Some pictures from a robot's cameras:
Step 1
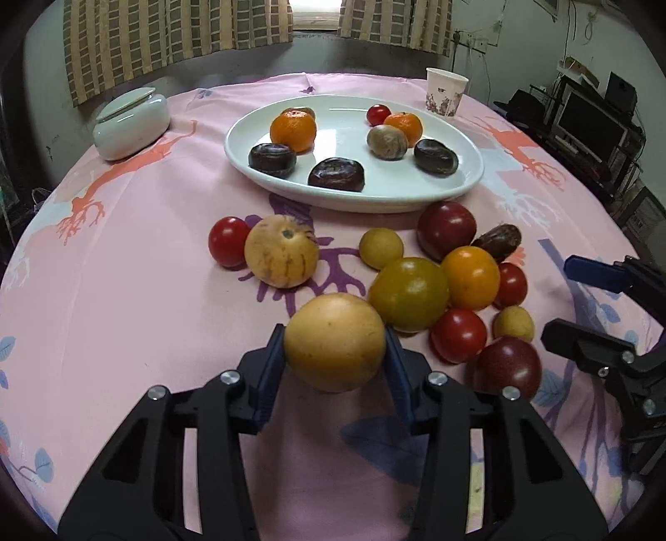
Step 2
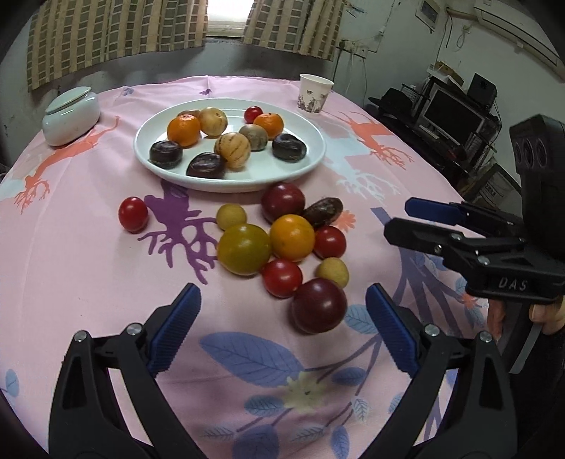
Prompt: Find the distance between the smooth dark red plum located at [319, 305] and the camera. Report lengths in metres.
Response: 0.127 metres.

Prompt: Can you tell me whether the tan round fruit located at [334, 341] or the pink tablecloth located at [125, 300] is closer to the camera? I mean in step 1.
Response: The tan round fruit.

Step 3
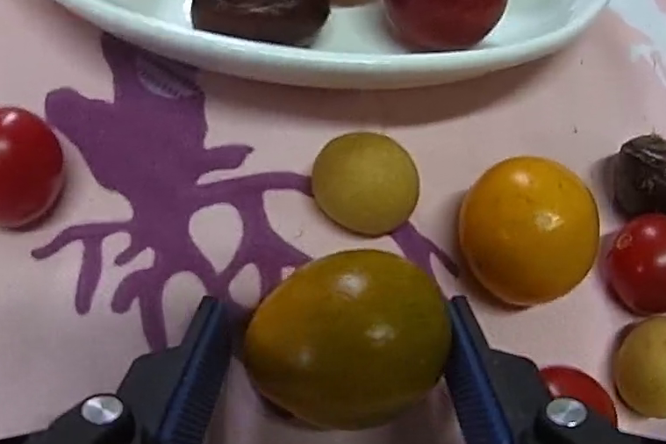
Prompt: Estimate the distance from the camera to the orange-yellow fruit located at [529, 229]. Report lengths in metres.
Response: 0.118 metres.

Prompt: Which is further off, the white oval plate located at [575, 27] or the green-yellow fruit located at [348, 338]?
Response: The white oval plate.

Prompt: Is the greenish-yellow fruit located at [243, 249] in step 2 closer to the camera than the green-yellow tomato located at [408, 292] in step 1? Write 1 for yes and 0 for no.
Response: 0

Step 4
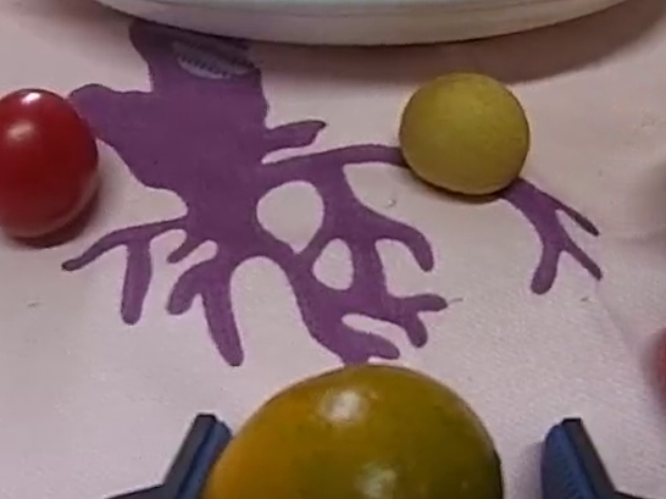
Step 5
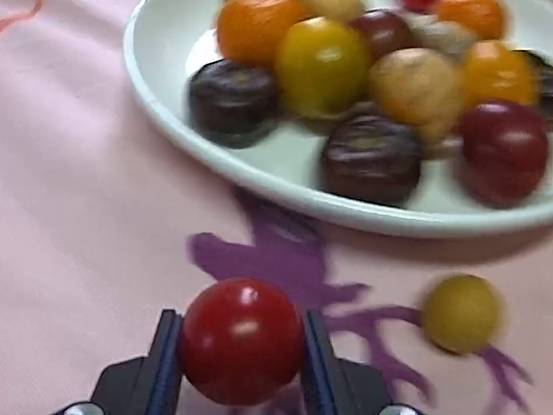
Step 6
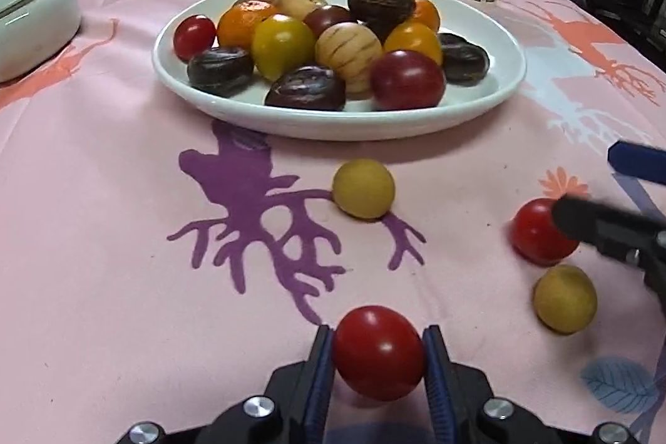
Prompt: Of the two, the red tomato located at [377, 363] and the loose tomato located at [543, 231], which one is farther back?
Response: The loose tomato.

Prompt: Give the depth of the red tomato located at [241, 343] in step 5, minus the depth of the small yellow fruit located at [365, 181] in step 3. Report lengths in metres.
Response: -0.027 metres.

